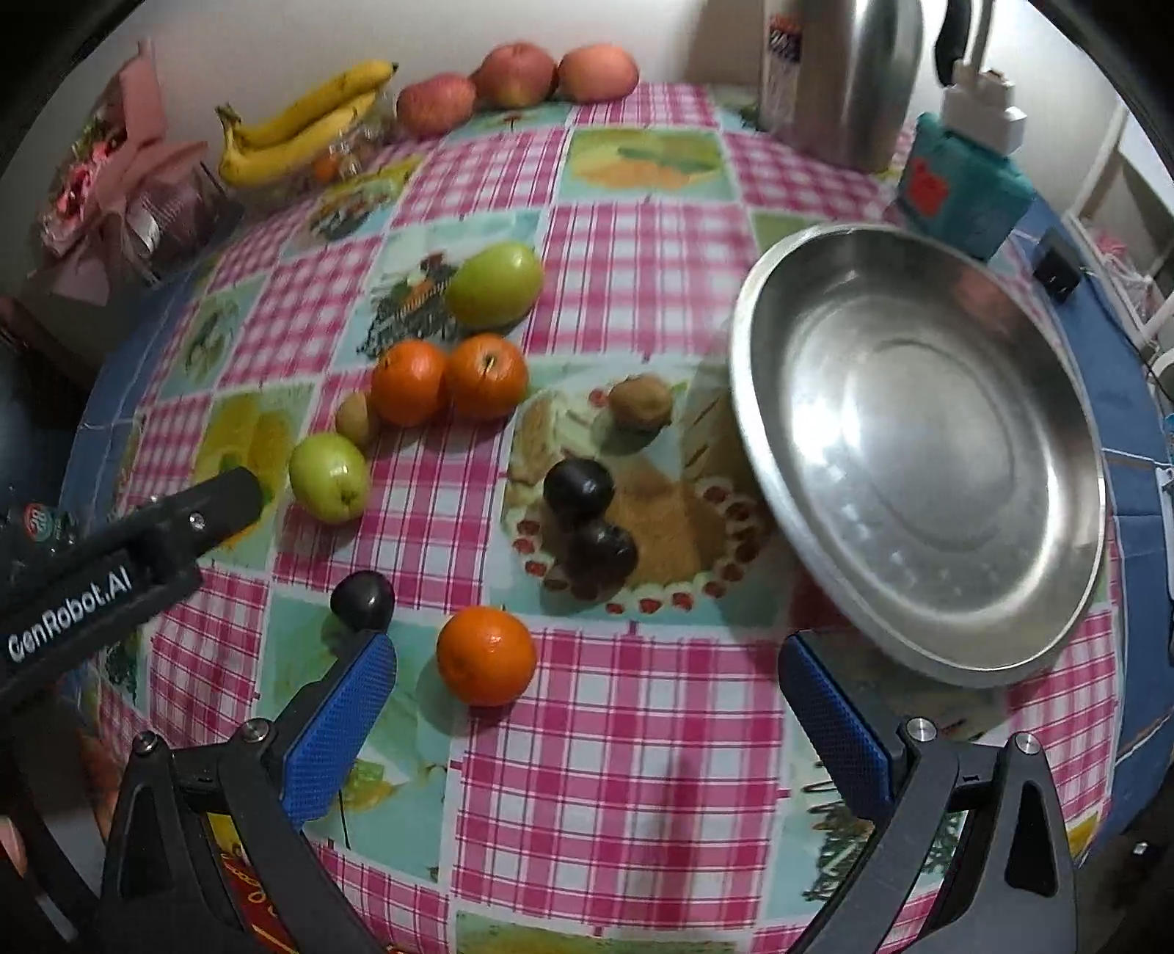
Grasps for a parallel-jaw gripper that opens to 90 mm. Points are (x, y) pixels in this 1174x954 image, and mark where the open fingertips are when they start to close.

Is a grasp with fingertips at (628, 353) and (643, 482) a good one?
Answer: Yes

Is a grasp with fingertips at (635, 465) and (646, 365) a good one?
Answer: Yes

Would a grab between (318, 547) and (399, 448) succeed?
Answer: Yes

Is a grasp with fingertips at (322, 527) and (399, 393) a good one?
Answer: No

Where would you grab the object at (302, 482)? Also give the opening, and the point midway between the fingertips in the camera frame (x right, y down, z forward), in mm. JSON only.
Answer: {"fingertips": [[334, 567], [371, 417]], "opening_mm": 75, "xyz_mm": [-111, -8, 193]}

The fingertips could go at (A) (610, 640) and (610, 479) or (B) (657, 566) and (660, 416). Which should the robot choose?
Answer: A

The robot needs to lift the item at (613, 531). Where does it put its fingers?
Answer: [[547, 587], [659, 530]]

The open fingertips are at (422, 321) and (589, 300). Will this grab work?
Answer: Yes

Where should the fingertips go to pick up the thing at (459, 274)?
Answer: [[439, 316], [569, 289]]

